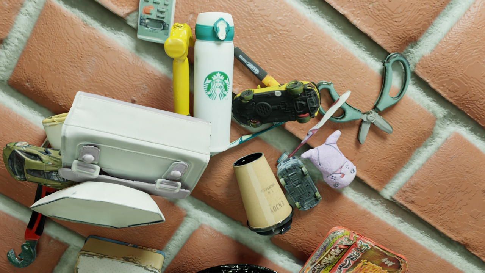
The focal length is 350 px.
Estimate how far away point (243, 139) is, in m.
0.634
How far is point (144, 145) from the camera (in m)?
0.477
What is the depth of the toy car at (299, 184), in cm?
66.2
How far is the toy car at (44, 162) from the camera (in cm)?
59.5
